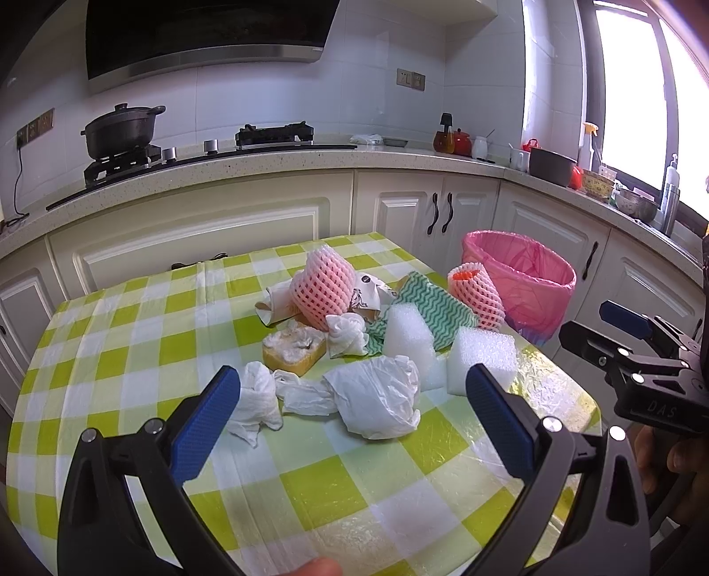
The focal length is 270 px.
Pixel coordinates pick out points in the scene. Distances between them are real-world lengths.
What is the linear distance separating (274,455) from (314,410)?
5.8 centimetres

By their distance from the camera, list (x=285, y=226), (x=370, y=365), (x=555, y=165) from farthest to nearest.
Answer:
(x=555, y=165) → (x=285, y=226) → (x=370, y=365)

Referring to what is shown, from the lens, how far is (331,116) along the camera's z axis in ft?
3.26

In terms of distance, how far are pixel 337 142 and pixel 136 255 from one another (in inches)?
35.12

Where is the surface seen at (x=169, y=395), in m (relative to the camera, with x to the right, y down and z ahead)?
(-0.206, 0.116, 0.242)

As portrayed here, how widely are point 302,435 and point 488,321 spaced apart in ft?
0.89

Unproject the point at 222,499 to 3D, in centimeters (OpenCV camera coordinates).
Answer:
(-11.0, 17.5, 16.1)

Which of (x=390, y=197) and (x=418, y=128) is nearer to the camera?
(x=390, y=197)

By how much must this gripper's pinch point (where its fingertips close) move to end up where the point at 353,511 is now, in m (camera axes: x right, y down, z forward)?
(0.001, 0.142, 0.038)

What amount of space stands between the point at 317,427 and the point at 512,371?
0.660ft

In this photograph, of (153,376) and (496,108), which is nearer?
(153,376)

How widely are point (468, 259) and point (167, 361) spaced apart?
494 mm

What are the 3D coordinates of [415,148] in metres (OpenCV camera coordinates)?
(0.292, -0.672, 1.132)

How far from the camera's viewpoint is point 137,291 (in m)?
0.40

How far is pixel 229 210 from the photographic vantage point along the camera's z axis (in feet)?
1.65

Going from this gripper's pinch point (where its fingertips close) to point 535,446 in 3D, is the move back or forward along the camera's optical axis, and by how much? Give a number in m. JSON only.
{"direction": "back", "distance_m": 0.071}

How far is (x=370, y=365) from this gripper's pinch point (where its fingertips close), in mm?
102

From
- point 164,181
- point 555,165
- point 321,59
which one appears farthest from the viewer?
point 321,59

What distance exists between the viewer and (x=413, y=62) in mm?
979

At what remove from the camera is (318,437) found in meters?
0.23

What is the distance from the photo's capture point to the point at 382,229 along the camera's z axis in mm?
714

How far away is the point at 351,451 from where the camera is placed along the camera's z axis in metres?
0.22

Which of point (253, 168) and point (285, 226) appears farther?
point (285, 226)

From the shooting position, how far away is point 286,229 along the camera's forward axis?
1.926ft

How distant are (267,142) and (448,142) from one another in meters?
0.77

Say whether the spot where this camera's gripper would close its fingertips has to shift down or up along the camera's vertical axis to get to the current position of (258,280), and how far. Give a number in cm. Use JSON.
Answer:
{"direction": "up", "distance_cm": 5.4}

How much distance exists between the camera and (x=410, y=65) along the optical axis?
3.236ft
